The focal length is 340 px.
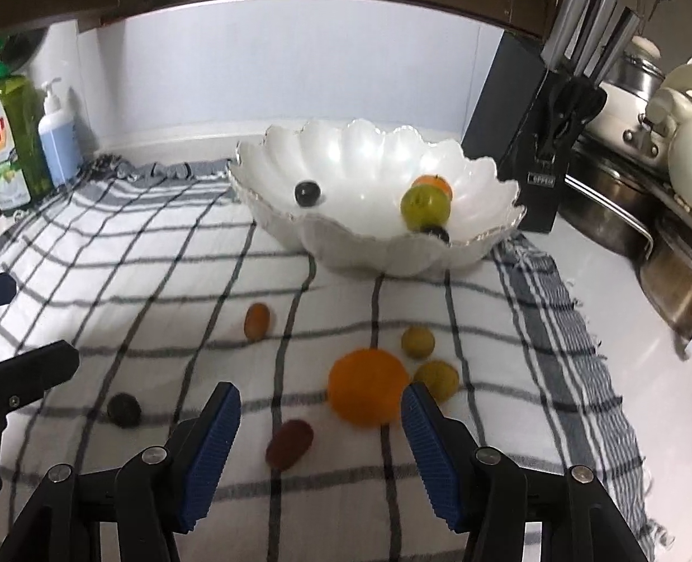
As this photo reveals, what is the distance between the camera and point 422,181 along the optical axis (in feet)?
1.179

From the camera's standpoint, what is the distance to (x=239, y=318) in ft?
0.788

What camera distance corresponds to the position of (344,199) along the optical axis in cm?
38.0

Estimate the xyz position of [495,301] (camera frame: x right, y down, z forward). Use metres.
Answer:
(0.129, 0.017, 0.278)

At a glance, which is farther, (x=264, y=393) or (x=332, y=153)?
(x=332, y=153)

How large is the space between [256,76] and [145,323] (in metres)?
0.368

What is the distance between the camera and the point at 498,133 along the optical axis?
1.158 ft

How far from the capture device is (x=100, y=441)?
15.0 centimetres

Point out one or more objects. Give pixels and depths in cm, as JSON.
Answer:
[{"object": "scalloped white bowl", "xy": [361, 246], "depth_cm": 22.8}, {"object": "round orange fruit", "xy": [368, 386], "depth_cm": 17.2}]

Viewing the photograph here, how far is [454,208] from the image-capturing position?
0.363m

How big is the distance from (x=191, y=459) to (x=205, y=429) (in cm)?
1.4

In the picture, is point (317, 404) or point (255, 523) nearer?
point (255, 523)

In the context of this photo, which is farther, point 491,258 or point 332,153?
point 332,153

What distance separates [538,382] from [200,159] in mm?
495

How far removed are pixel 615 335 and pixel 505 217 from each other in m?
0.164

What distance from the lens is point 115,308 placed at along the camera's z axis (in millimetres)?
232

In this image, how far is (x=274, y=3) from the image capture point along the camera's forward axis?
0.340 metres

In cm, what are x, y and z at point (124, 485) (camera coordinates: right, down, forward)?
(-4.8, 4.5, 5.5)
